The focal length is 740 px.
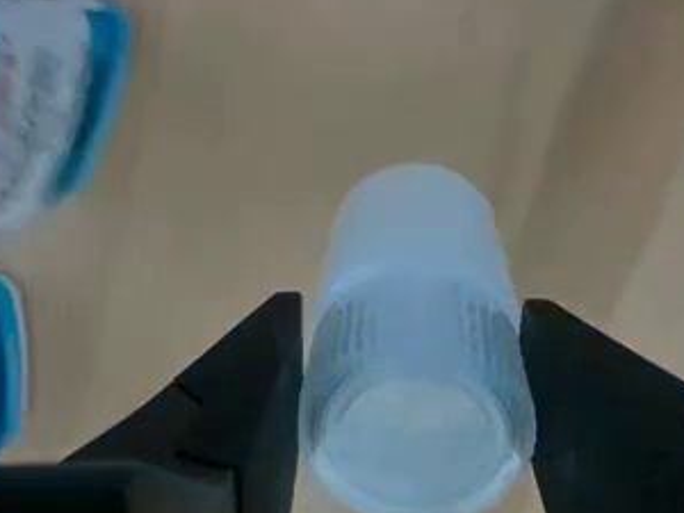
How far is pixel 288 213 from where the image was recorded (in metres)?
0.179

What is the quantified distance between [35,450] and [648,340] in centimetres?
18.1

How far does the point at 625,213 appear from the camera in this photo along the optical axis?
0.208m

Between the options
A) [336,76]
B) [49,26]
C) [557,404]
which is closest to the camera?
[557,404]

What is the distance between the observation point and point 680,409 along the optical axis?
70mm

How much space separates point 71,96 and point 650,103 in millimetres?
148

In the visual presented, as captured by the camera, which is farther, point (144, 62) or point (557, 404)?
point (144, 62)

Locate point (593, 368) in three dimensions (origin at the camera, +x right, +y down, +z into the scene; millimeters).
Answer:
(27, 12, 79)

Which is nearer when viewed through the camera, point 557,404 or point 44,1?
point 557,404

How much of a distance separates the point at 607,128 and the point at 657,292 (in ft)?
0.166

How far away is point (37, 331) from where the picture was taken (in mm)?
204

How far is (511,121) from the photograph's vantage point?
6.40 inches

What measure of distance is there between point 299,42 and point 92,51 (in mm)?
46

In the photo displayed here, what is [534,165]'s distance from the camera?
20.8 cm

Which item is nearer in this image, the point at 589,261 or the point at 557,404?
the point at 557,404

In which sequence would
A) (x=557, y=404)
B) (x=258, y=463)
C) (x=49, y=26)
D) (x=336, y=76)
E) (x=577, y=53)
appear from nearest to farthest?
(x=258, y=463), (x=557, y=404), (x=49, y=26), (x=336, y=76), (x=577, y=53)

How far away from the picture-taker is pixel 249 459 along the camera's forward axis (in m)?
0.065

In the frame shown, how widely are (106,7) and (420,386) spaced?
12.5 centimetres

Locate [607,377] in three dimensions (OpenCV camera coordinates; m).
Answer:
(0.027, 0.012, 0.076)

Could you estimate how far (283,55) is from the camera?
168 millimetres

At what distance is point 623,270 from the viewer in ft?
0.699

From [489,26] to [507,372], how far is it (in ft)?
0.309

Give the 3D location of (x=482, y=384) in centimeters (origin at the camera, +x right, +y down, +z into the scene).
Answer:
(1.6, 1.5, 8.6)
